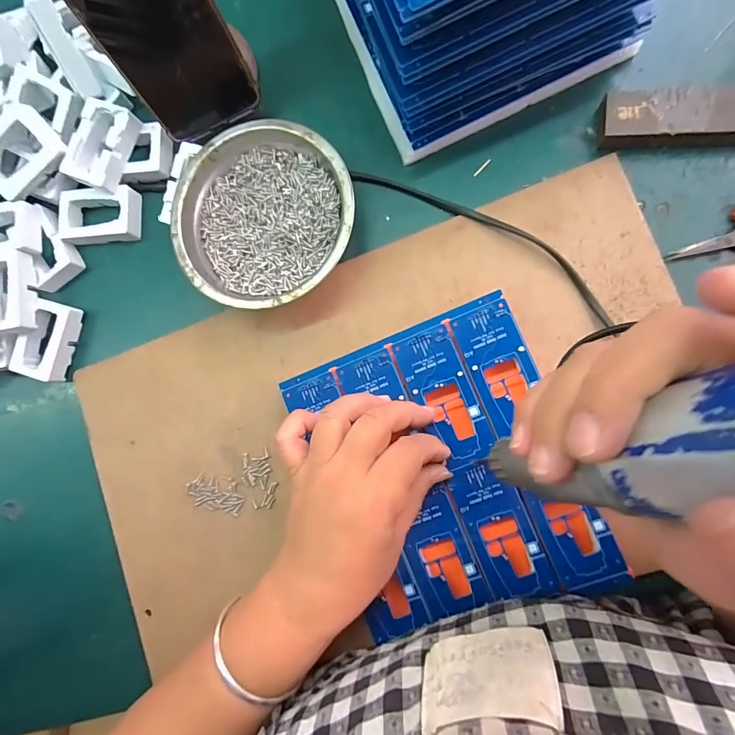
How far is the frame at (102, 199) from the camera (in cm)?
32.5
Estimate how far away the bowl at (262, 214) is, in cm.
28.7
